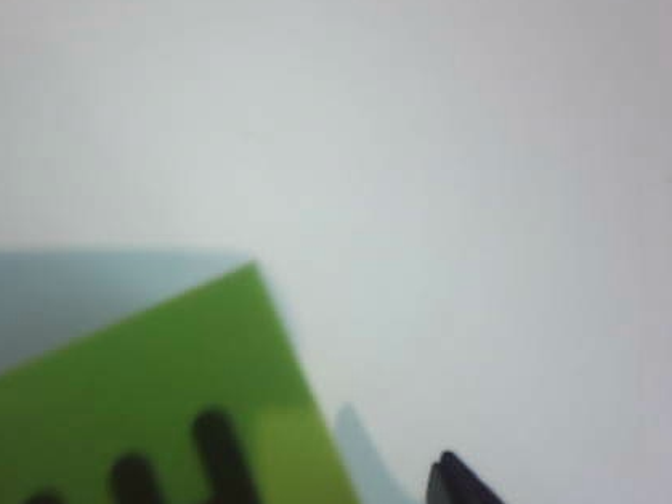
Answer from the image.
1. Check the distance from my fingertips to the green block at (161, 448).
9 millimetres
